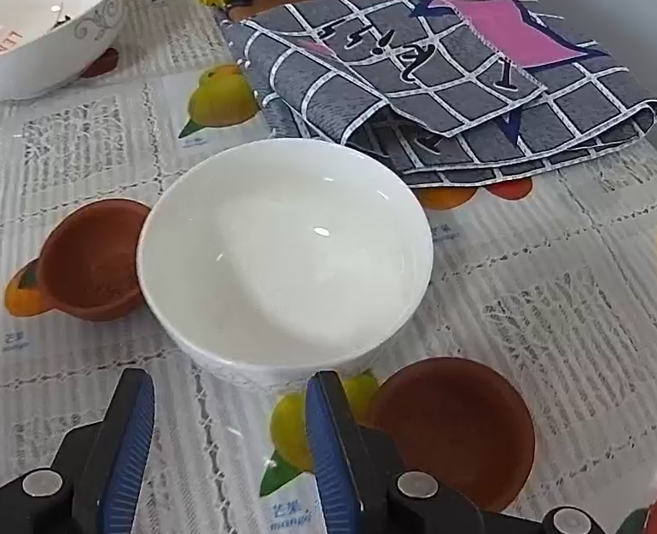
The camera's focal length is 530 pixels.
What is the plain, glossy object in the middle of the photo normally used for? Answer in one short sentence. It is normally used for holding or serving food.
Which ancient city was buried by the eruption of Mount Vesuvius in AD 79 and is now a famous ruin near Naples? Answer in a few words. Pompeii
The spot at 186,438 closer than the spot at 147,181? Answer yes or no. yes
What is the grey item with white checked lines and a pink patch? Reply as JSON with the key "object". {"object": "folded cloth"}
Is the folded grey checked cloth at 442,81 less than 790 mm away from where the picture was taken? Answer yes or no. yes
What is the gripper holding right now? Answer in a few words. Nothing, it's empty
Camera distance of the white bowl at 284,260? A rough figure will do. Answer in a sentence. From where the picture was taken, the white bowl at 284,260 is about 257 mm away.
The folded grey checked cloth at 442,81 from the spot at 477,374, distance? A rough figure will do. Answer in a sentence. As the crow flies, the folded grey checked cloth at 442,81 to the spot at 477,374 is 206 mm.
